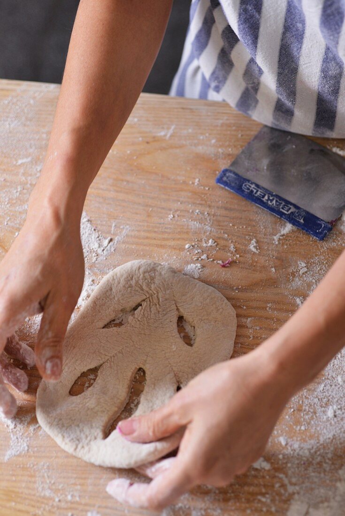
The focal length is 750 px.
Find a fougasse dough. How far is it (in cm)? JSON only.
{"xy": [129, 352], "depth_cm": 62.7}
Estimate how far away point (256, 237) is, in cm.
70.6
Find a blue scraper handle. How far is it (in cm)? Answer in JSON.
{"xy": [273, 203], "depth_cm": 71.4}
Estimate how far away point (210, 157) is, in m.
0.76
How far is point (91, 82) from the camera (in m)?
0.64
